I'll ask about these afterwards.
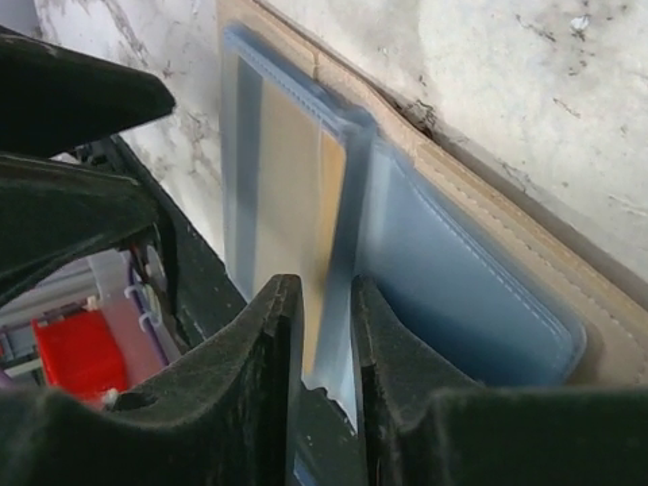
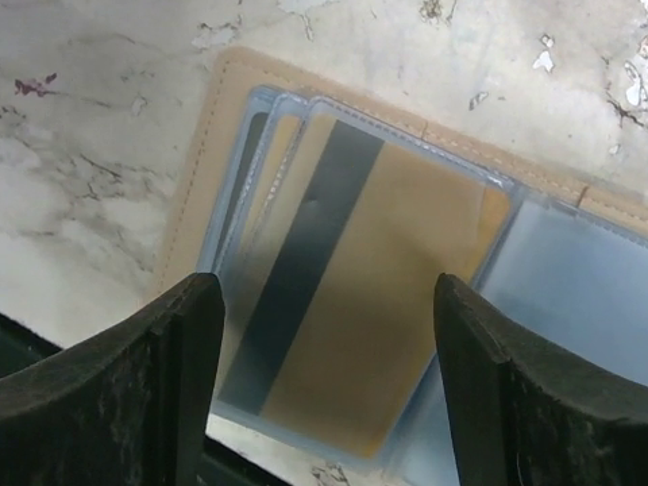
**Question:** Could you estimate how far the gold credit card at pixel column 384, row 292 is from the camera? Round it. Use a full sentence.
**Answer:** The image puts the gold credit card at pixel column 384, row 292 at a depth of 6 in.

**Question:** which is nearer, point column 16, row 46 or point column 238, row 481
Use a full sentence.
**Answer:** Measured from the camera, the closer of point column 16, row 46 and point column 238, row 481 is point column 16, row 46.

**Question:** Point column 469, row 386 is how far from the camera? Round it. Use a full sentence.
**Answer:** The distance from the camera to point column 469, row 386 comes out to 4 in.

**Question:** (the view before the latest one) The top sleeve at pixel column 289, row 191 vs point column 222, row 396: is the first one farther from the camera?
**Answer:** Yes

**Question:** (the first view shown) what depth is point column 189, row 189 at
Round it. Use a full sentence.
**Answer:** The distance between the lens and point column 189, row 189 is 11 in.

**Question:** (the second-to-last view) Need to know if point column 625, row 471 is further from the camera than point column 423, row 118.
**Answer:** No

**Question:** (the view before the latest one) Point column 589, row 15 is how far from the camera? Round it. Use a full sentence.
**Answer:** Seen from the camera, point column 589, row 15 lies at a depth of 3 in.

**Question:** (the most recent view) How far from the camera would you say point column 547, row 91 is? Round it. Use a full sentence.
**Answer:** Measured from the camera, point column 547, row 91 is 6 in away.

